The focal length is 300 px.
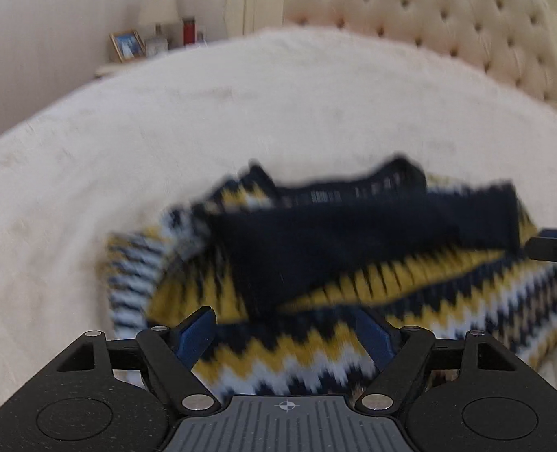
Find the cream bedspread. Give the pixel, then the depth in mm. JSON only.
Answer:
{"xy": [167, 143], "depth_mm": 349}

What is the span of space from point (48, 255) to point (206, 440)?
0.834 ft

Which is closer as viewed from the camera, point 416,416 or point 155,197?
point 416,416

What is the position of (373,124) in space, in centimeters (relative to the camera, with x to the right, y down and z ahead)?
(14.0, -15.4, 41.9)

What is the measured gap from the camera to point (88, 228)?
0.239 metres

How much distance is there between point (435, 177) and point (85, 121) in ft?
1.701

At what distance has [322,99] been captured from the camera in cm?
47.4

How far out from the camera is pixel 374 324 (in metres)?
0.113

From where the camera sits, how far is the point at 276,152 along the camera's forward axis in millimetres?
346

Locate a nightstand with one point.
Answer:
(127, 64)

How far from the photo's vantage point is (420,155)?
366 mm

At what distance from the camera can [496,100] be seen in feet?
2.155

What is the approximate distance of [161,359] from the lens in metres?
0.076

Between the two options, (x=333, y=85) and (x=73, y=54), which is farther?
(x=73, y=54)

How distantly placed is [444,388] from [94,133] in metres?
0.469

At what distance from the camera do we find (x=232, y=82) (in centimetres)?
50.9

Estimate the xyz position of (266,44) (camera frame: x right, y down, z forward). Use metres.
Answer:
(-0.038, -0.543, 0.781)

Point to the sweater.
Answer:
(330,281)

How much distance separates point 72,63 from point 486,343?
1.414m

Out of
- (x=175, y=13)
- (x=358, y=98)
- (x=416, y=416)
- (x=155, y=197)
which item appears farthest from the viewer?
(x=175, y=13)
